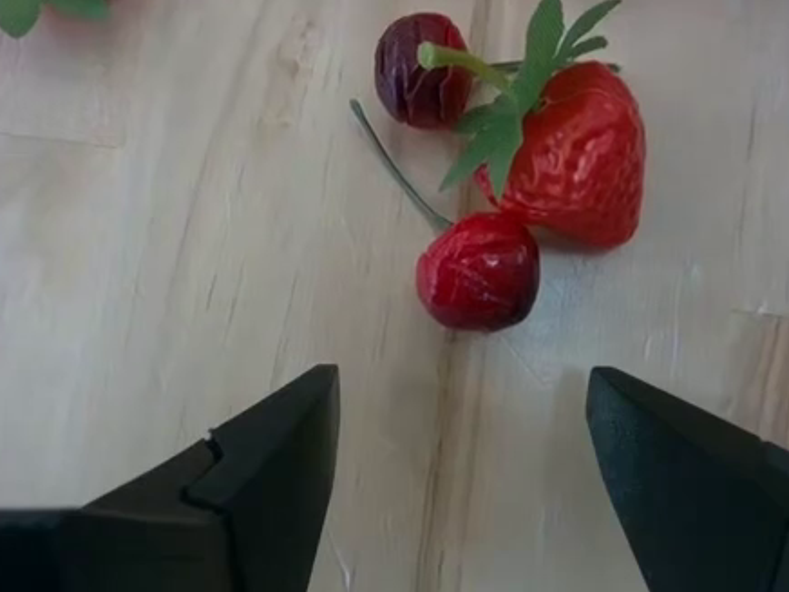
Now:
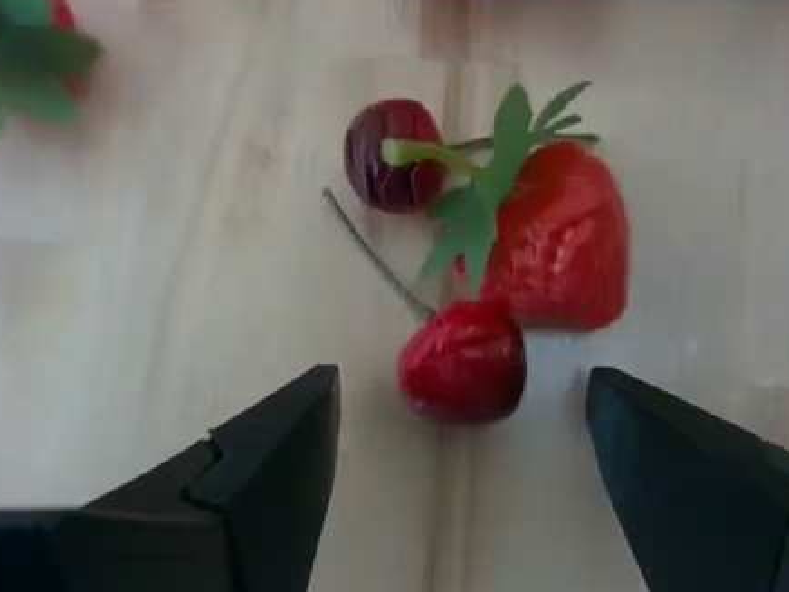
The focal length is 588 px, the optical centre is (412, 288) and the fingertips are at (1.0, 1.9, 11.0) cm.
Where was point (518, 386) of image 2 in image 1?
[530, 297]
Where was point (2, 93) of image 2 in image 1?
out of view
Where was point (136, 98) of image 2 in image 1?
[167, 4]
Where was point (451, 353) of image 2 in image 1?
[468, 258]
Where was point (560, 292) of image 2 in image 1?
[578, 201]
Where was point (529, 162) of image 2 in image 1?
[554, 80]
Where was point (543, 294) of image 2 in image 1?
[563, 202]
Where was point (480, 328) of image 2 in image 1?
[497, 236]
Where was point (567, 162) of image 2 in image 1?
[592, 77]
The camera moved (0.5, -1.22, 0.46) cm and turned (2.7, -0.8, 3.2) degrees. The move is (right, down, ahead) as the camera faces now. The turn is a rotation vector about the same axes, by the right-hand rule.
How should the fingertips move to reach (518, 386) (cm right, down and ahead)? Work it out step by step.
In image 1: (530, 297)
Lens distortion: small
With the camera's turn undone = (530, 297) rotated by (-2.7, 0.8, -3.2) degrees = (540, 318)
Parallax in y = 318 − 386 = -68 px
Pixels from centre = 318 − 288 = 30 px
Depth = (focal length × move down − pixels from centre × move ahead) ÷ parallax = (588 × (-1.22) − 30 × 0.46) ÷ (-68) = (-717.36 − 13.8) ÷ (-68) = -731.16 ÷ (-68) = 10.8 cm
Right of the camera = (x − centre x) × depth ÷ focal length = (518 − 412) × 10.8 ÷ 588 = 1.9 cm
Down from the camera = (y − centre y) × depth ÷ focal length = (386 − 288) × 10.8 ÷ 588 = 1.8 cm
From the fingertips = (right, down, depth) − fingertips = (1.9, 1.8, 10.8) − (1.0, 1.9, 11.0) = (0.9, -0.1, -0.2) cm
If I closed now, would that point be between the fingertips? yes
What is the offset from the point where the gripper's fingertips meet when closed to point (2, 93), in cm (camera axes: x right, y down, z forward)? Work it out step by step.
In image 1: out of view, so can't triangulate
Depth ≈ 11.1 cm
Right of the camera = (x − centre x) × depth ÷ focal length = (2 − 412) × 11.1 ÷ 588 = -7.7 cm
Down from the camera = (y − centre y) × depth ÷ focal length = (93 − 288) × 11.1 ÷ 588 = -3.7 cm
From the fingertips = (right, down, depth) − fingertips = (-7.7, -3.7, 11.1) − (1.0, 1.9, 11.0) = (-8.7, -5.6, 0.1) cm
If I closed now, would that point be between the fingertips? no
